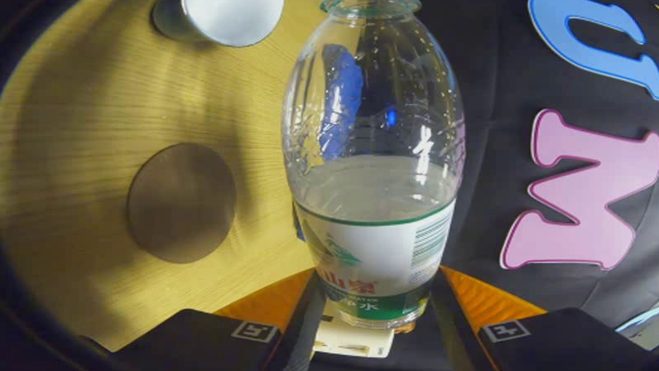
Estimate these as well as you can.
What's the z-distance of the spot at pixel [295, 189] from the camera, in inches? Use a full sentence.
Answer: The estimated depth of the spot at pixel [295, 189] from the camera is 3.8 inches.
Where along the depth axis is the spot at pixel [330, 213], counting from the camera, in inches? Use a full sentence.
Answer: The spot at pixel [330, 213] lies at roughly 3.4 inches from the camera.
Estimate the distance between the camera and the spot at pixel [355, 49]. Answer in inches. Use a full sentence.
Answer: The image puts the spot at pixel [355, 49] at a depth of 2.6 inches.
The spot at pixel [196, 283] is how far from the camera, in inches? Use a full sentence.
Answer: Looking through the camera, the spot at pixel [196, 283] is about 6.8 inches away.
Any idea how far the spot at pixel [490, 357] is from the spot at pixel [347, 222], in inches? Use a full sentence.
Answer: Taking depth into account, the spot at pixel [490, 357] and the spot at pixel [347, 222] are 3.0 inches apart.
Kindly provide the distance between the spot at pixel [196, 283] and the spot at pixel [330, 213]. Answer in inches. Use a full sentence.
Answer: From the spot at pixel [196, 283] to the spot at pixel [330, 213] it is 6.6 inches.
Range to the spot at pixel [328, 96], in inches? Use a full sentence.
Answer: The distance from the camera to the spot at pixel [328, 96] is 2.9 inches.
